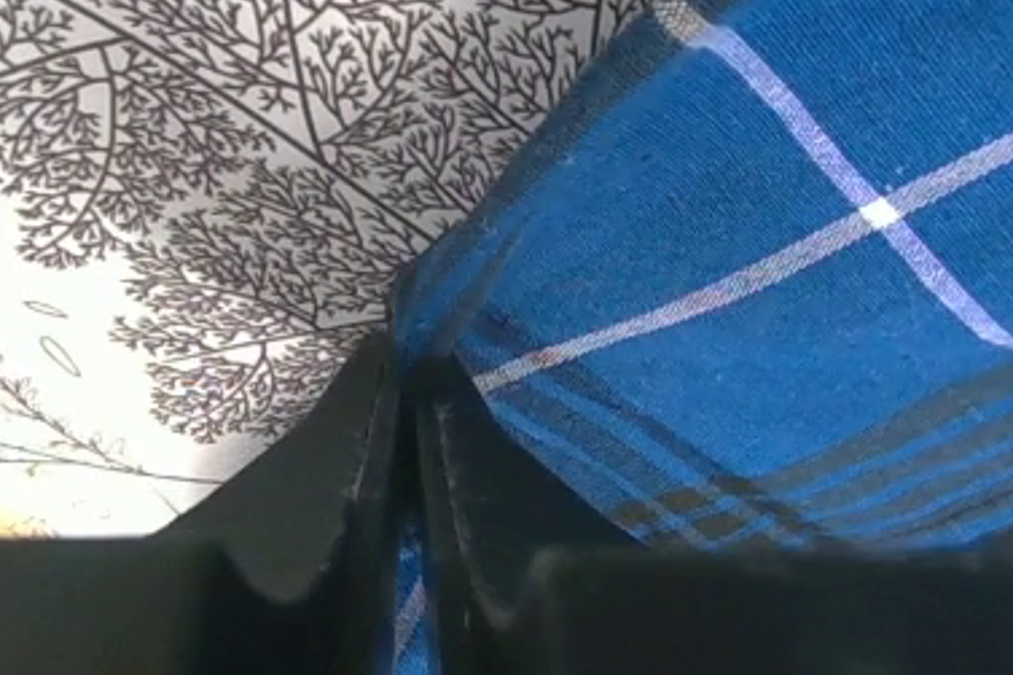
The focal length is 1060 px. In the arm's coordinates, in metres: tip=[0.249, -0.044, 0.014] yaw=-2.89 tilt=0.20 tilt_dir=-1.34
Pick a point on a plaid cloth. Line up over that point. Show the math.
Plaid cloth: pixel (901, 248)
Spot straight below the gripper: (407, 365)
Offset right in the picture ~ 0.060 m
Offset up in the picture ~ 0.026 m
Picture right, in the arm's axes = (cos(yaw), sin(yaw)) = (cos(-2.89), sin(-2.89)) = (-0.969, -0.249)
Picture up, in the arm's axes = (-sin(yaw), cos(yaw)) = (0.249, -0.969)
Move = offset right * picture right + offset up * picture up = 0.060 * (-0.969, -0.249) + 0.026 * (0.249, -0.969) = (-0.052, -0.040) m
Target = tip + move = (0.249, -0.044) + (-0.052, -0.040) = (0.197, -0.084) m
Length of the move = sqrt((-0.052)**2 + (-0.040)**2) = 0.066 m
Already lined up (within 0.02 m)? 0.066 >= 0.02, so no
